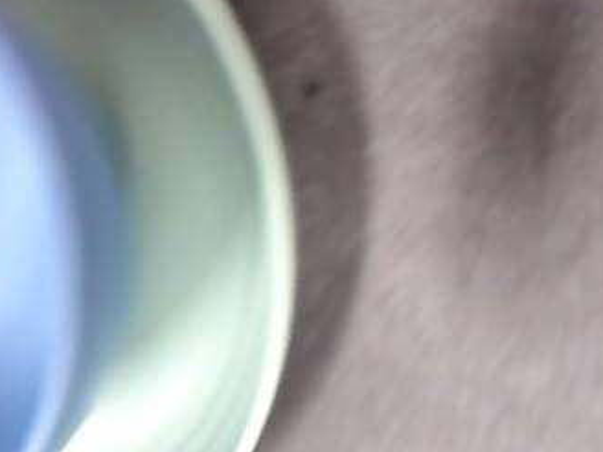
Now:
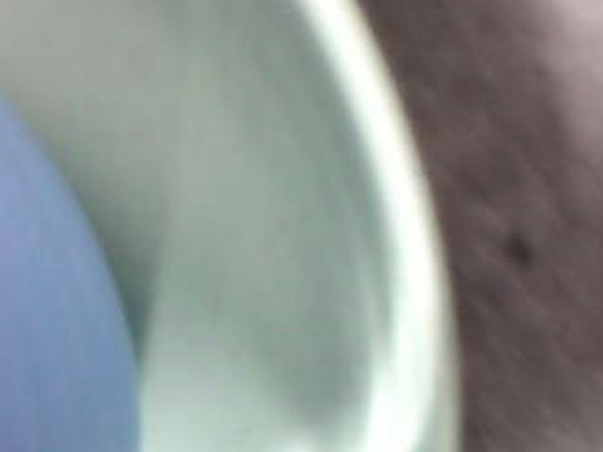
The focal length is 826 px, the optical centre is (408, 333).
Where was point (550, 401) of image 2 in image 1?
[343, 176]
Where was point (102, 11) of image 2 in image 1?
[42, 12]
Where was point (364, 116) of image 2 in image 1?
[201, 32]
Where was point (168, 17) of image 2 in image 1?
[81, 6]
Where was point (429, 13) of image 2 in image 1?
out of view
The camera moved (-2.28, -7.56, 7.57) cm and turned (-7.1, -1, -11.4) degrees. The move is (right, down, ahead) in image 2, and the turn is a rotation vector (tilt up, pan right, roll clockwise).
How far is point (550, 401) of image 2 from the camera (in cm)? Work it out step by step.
Match in image 1: (343, 176)
Lens distortion: small
With the camera's turn undone = (343, 176) rotated by (7.1, 1, 11.4) degrees = (399, 59)
Parallax in y = 59 - 401 = -342 px
Pixels from centre = 59 - 333 = -274 px
Depth = (focal length × move down - pixels from centre × move ahead) / parallax = (826 × (-7.56) - (-274) × 7.57) / (-342) = (-6244.56 - (-2074.18)) / (-342) = -4170.38 / (-342) = 12.2 cm
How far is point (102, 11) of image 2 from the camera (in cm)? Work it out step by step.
Match in image 1: (42, 12)
Lens distortion: small
With the camera's turn undone = (42, 12) rotated by (7.1, 1, 11.4) degrees = (121, -179)
Parallax in y = -179 - 11 = -190 px
Pixels from centre = -179 - 333 = -512 px
Depth = (focal length × move down - pixels from centre × move ahead) / parallax = (826 × (-7.56) - (-512) × 7.57) / (-190) = (-6244.56 - (-3875.84)) / (-190) = -2368.72 / (-190) = 12.5 cm
